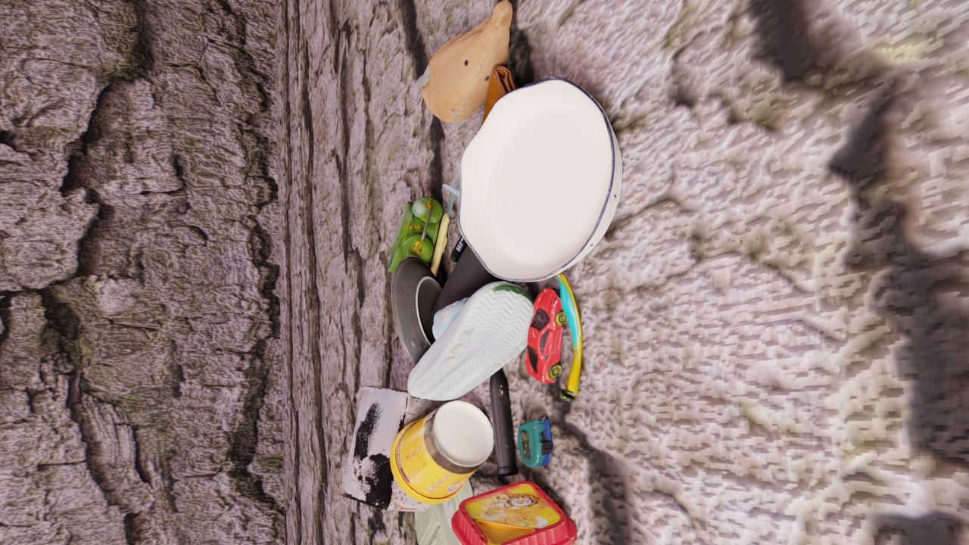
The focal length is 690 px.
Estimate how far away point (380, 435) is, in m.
1.050
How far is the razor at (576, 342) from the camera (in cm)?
72.7
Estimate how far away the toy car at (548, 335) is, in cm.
77.3
